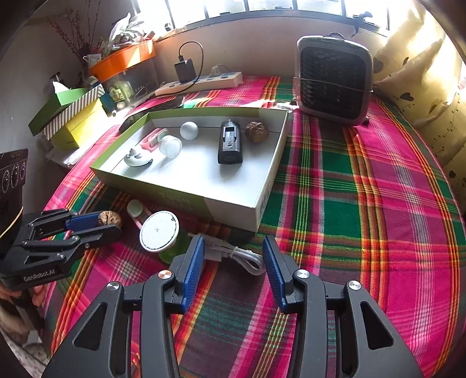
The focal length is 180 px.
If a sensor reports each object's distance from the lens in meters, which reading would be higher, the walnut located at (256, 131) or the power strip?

the power strip

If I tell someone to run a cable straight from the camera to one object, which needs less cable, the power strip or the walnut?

the walnut

